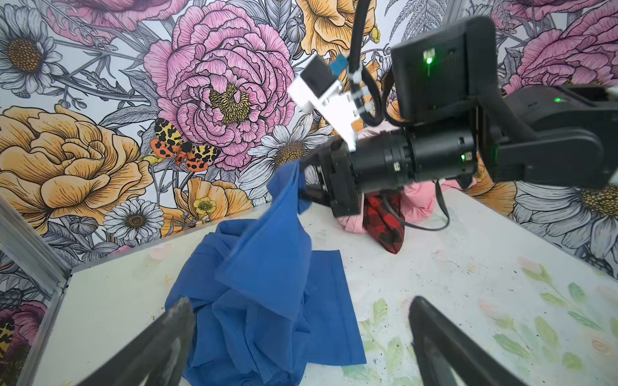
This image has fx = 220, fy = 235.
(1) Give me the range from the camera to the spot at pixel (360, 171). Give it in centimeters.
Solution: ~22.8 centimeters
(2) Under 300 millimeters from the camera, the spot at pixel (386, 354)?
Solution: No
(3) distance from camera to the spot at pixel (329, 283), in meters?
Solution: ~0.499 meters
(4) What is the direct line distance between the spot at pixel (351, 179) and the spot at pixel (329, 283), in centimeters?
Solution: ~34.8 centimeters
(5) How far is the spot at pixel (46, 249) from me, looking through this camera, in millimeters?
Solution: ~489 millimeters
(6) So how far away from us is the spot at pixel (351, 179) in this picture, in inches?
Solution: ~8.4 inches
